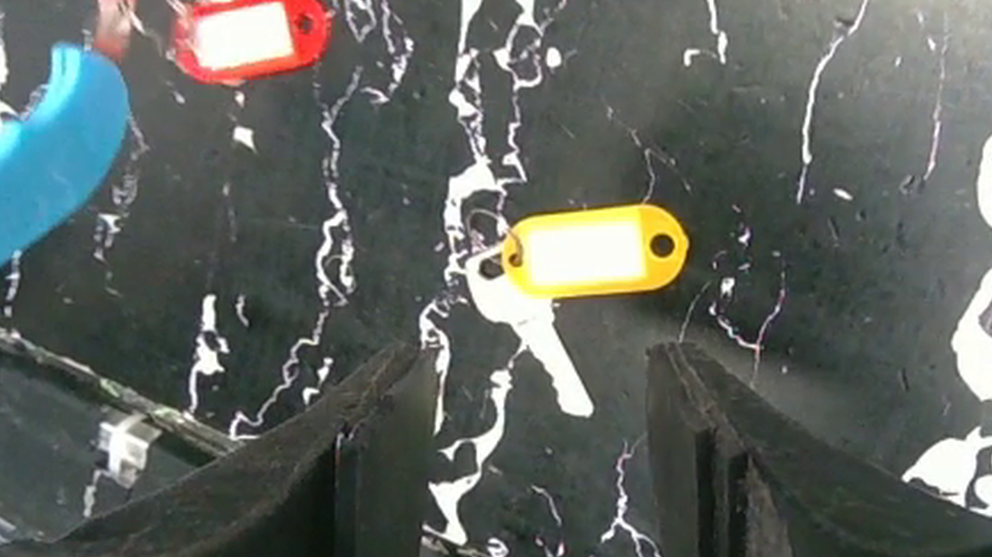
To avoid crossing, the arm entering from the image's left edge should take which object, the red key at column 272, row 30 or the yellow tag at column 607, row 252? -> the red key
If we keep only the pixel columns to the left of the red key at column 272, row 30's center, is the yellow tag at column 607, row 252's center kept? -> no
